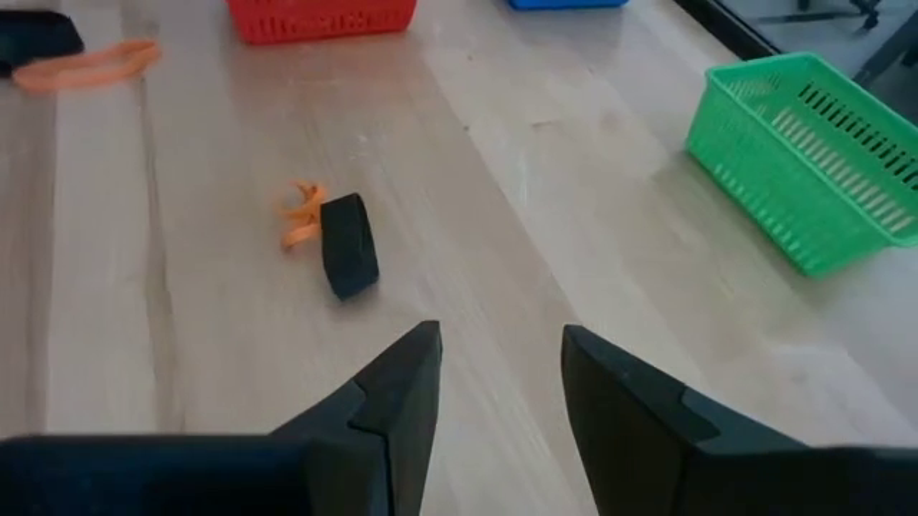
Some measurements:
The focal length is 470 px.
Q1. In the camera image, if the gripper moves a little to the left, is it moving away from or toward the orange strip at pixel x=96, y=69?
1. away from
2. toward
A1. 2

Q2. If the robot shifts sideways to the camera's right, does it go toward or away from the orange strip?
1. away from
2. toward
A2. 1

